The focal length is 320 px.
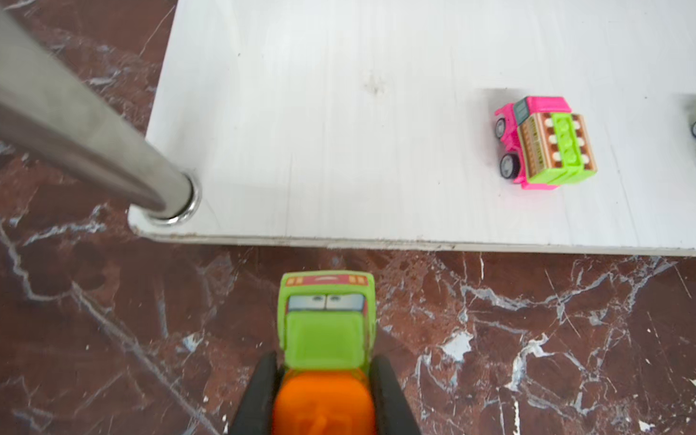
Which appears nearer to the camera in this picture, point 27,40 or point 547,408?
point 27,40

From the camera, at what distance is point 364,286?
0.10m

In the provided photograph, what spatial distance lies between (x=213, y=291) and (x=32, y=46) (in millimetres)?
164

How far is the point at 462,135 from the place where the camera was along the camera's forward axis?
0.610ft

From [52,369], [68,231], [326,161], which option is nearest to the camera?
[326,161]

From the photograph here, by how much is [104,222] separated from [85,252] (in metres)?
0.02

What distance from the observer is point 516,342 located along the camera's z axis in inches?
8.79

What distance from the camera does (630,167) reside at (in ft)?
0.61

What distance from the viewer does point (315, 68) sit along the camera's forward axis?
0.19m

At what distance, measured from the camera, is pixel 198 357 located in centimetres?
20.8

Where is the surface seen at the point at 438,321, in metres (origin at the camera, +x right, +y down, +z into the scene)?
(0.060, 0.064, 0.223)

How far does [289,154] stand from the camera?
0.18 m

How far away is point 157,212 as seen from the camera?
0.15 metres

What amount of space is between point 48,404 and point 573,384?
1.073ft

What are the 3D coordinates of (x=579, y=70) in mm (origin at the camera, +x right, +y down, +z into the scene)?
(146, -88, 203)

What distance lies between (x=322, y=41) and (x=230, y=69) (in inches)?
2.37

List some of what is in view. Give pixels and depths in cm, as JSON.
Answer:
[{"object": "green-and-orange car", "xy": [326, 305], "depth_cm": 8.8}]
